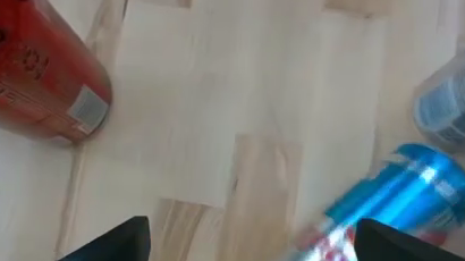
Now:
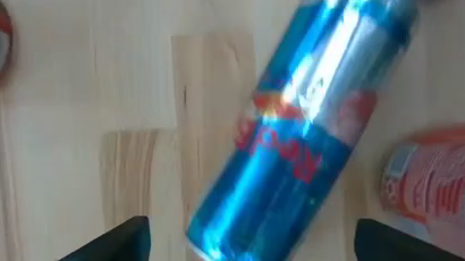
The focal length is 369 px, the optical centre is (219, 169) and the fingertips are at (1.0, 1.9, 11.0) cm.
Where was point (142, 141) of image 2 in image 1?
[191, 213]
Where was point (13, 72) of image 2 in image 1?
[100, 131]
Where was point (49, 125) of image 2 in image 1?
[117, 180]
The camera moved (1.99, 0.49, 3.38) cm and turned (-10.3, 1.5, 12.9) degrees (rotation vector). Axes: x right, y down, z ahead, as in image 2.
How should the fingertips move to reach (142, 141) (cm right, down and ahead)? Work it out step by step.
In image 1: (191, 213)
Lens distortion: small
Corrected for the turn = (191, 213) rotated by (10.3, -1.5, -12.9) degrees = (185, 153)
Disparity in x = 185 - 142 = 43 px
Pixels from centre = 185 - 219 = -34 px
Depth = (focal length * move right - pixels from centre * move ahead) / disparity = (369 * 1.99 - (-34) * 3.38) / 43 = (734.31 - (-114.92)) / 43 = 849.23 / 43 = 19.7 cm
Right of the camera = (x - centre x) * depth / focal length = (142 - 219) * 19.7 / 369 = -4.1 cm
Down from the camera = (y - centre y) * depth / focal length = (141 - 169) * 19.7 / 369 = -1.5 cm
Offset = (right, down, depth) - fingertips = (-4.1, -1.5, 19.7) - (1.0, 1.9, 11.0) = (-5.1, -3.4, 8.7) cm
Would closing now pinch that exact spot? no
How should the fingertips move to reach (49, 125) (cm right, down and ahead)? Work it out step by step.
In image 1: (117, 180)
Lens distortion: small
Corrected for the turn = (117, 180) rotated by (10.3, -1.5, -12.9) degrees = (104, 138)
Disparity in x = 104 - 49 = 55 px
Pixels from centre = 104 - 219 = -115 px
Depth = (focal length * move right - pixels from centre * move ahead) / disparity = (369 * 1.99 - (-115) * 3.38) / 55 = (734.31 - (-388.7)) / 55 = 1123.01 / 55 = 20.4 cm
Right of the camera = (x - centre x) * depth / focal length = (49 - 219) * 20.4 / 369 = -9.4 cm
Down from the camera = (y - centre y) * depth / focal length = (125 - 169) * 20.4 / 369 = -2.4 cm
Offset = (right, down, depth) - fingertips = (-9.4, -2.4, 20.4) - (1.0, 1.9, 11.0) = (-10.4, -4.3, 9.4) cm
Would closing now pinch that exact spot? no
